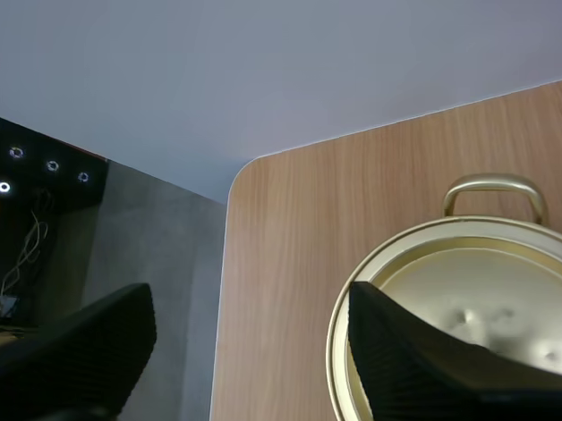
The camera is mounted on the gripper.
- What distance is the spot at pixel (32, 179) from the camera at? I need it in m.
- 1.722 metres
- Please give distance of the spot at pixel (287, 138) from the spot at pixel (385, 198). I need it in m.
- 0.122 metres
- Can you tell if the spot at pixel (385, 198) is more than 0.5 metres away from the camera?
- no
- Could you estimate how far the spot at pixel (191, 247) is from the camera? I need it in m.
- 1.457 metres
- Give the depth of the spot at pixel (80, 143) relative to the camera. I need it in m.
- 0.380 metres
